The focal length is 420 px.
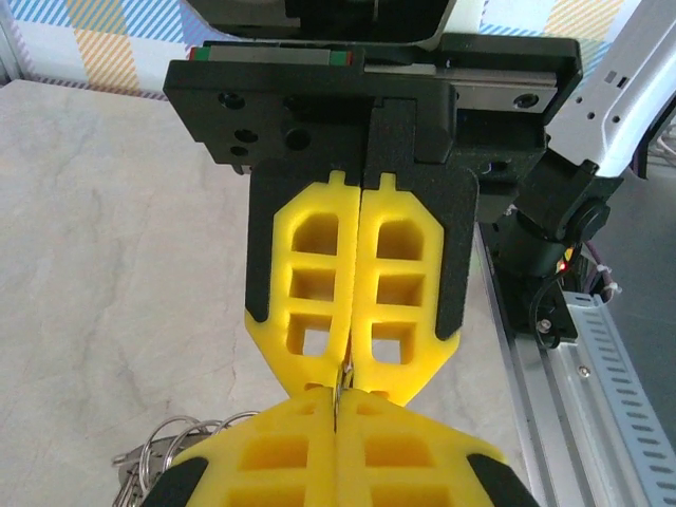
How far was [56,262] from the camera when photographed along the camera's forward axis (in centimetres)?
40.5

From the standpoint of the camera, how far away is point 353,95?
96 millimetres

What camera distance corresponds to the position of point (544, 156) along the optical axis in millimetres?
366

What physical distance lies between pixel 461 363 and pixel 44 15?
776mm

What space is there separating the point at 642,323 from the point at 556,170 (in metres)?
0.207

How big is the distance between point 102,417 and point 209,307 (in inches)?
4.82

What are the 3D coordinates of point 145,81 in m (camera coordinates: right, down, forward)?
(-0.315, -0.292, 0.694)

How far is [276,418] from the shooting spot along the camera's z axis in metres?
0.076

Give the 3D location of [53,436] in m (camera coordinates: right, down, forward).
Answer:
(-0.200, 0.130, 0.294)

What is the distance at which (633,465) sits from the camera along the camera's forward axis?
1.064 feet

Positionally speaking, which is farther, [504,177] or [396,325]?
[504,177]

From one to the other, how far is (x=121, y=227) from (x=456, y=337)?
44.2 centimetres

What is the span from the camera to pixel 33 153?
525mm

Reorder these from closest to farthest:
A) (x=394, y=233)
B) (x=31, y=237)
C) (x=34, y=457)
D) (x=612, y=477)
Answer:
(x=394, y=233) < (x=34, y=457) < (x=612, y=477) < (x=31, y=237)

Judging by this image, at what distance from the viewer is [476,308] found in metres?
0.422

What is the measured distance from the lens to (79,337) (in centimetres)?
35.1

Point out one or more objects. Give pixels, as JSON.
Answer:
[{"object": "keyring", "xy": [340, 376]}]

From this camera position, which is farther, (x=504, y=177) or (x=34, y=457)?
(x=34, y=457)
